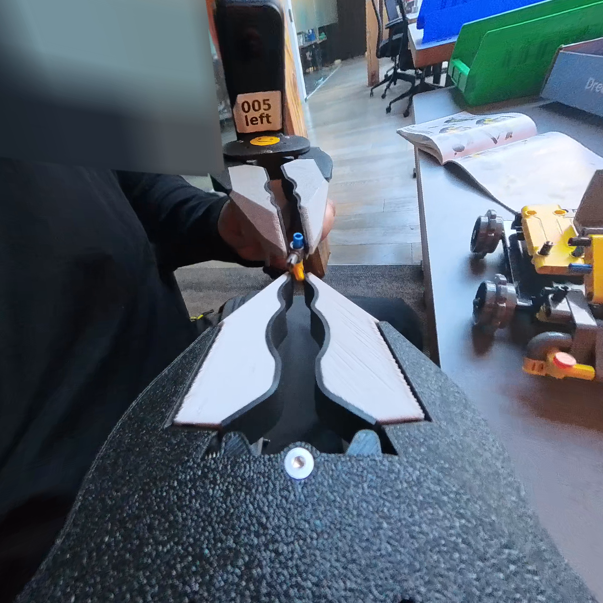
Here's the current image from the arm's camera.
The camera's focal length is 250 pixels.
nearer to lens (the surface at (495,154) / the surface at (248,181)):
the surface at (248,181)
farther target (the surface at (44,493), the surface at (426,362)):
the surface at (44,493)
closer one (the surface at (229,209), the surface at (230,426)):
the surface at (230,426)
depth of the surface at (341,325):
9.6 centimetres
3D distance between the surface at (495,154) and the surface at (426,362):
37.7 centimetres
